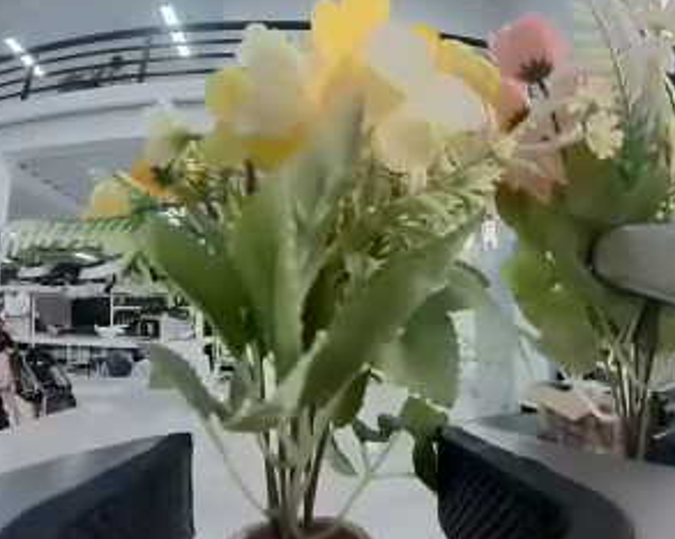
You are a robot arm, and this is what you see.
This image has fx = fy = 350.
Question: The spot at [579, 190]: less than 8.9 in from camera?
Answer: Yes

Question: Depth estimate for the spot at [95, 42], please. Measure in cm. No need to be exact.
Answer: 263

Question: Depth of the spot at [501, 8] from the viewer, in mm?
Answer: 3486

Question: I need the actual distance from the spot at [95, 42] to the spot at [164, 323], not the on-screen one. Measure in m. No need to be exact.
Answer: 2.89

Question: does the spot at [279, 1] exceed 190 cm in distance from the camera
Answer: Yes

